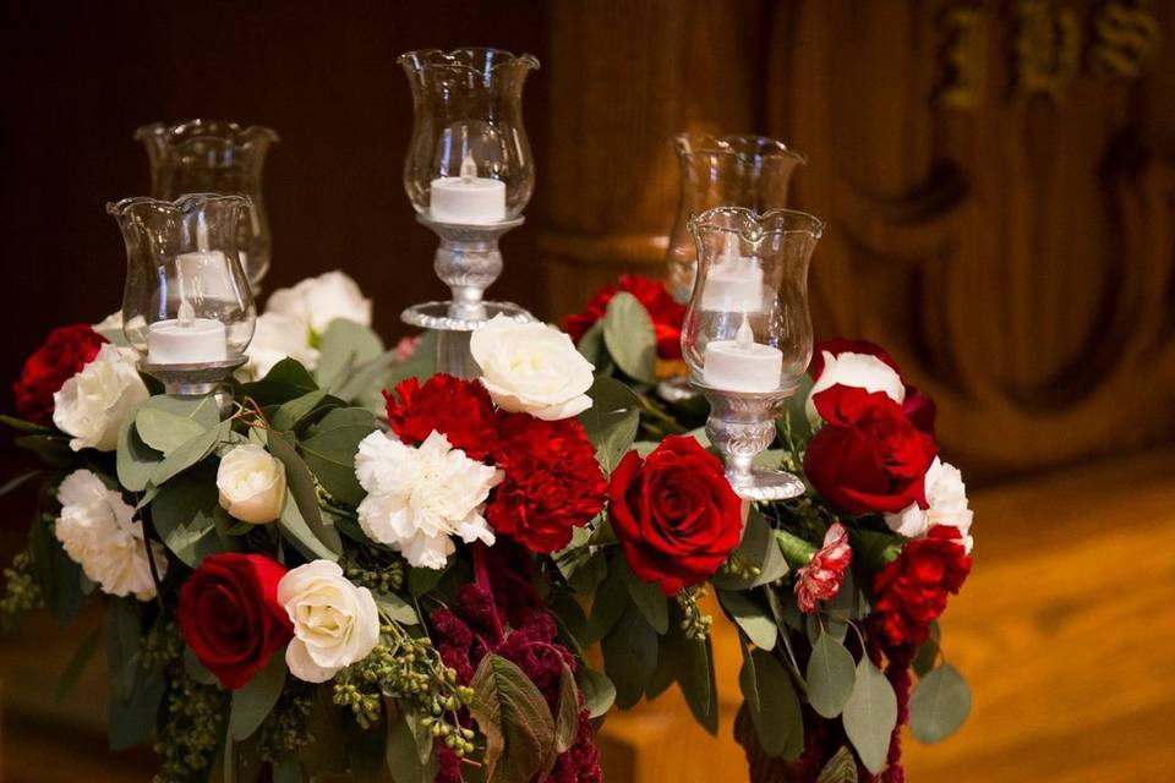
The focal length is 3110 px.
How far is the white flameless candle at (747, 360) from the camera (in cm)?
149.1
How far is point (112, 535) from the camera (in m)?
1.520
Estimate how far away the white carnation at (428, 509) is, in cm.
144.1
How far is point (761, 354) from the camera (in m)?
1.507
